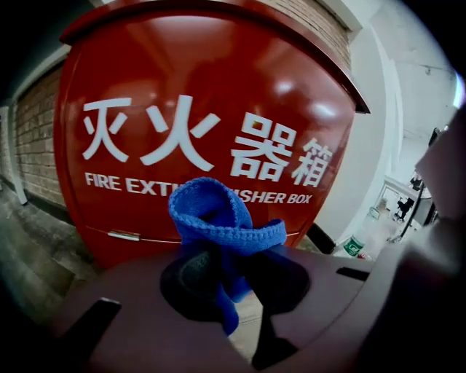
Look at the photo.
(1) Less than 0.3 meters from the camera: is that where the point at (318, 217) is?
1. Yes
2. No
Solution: 2
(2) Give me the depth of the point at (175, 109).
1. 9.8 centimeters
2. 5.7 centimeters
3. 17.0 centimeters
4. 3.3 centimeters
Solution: 3
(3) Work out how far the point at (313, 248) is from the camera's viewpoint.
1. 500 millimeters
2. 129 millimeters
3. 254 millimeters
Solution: 1
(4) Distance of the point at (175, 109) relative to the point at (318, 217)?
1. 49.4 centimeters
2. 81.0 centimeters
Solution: 2
